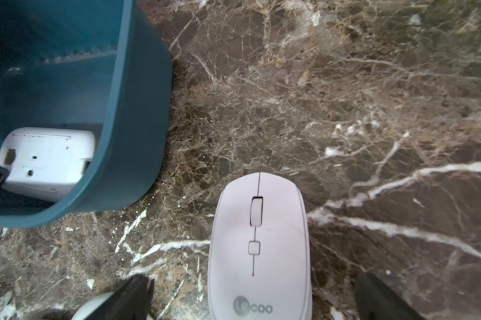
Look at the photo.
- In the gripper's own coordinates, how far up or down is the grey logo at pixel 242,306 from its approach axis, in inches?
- 0.9 inches down
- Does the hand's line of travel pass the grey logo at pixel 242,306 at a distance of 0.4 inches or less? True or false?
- False
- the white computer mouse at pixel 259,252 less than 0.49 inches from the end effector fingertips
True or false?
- False
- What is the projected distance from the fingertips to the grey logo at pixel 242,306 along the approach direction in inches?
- About 0.3 inches
